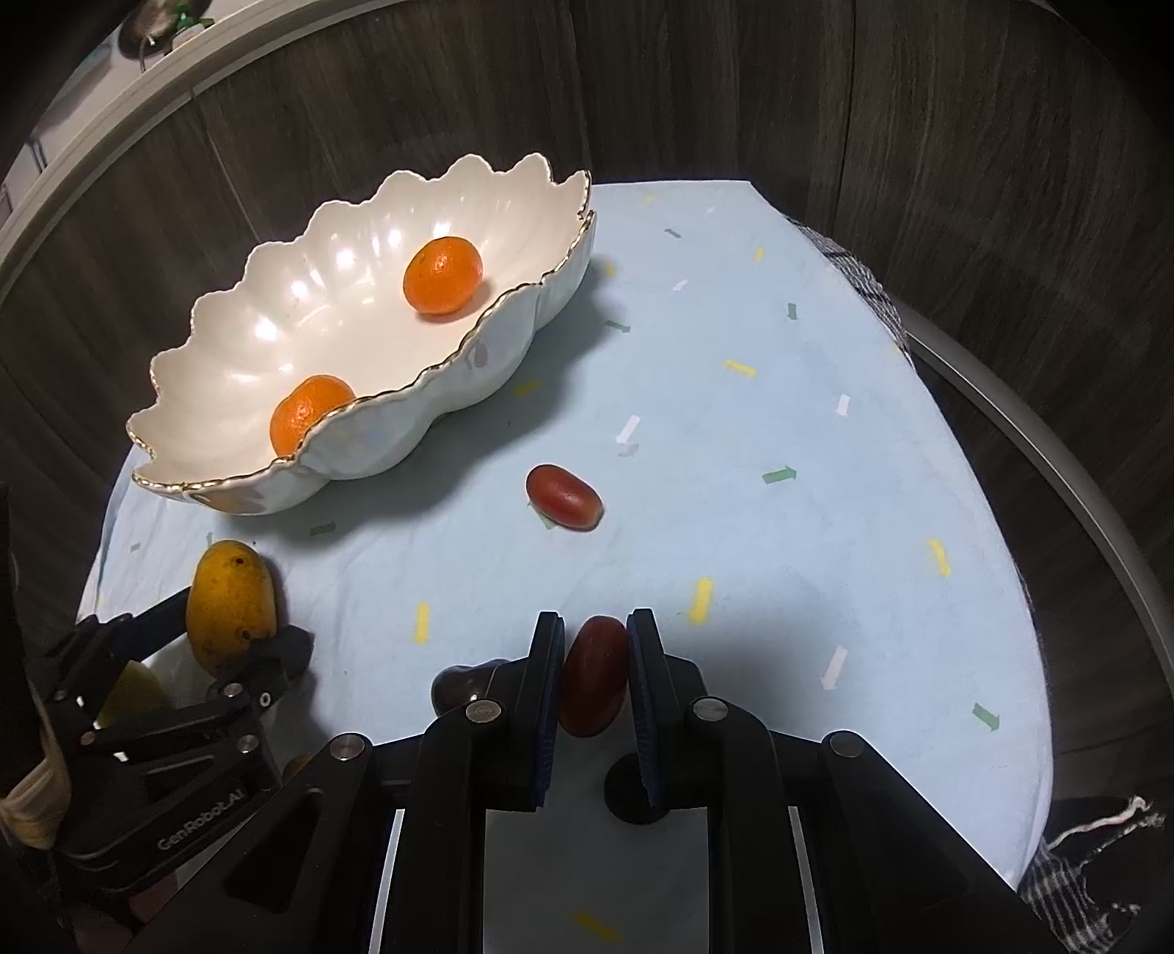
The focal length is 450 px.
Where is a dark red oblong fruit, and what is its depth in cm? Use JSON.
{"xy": [556, 492], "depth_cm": 15.6}
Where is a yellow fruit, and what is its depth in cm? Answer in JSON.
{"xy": [230, 601], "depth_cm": 12.6}
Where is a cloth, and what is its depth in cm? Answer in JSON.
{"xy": [800, 521], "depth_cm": 14.8}
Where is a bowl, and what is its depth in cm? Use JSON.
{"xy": [320, 303], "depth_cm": 26.0}
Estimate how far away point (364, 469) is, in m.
0.14
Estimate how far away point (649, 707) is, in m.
0.08
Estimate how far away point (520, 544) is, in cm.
16.0
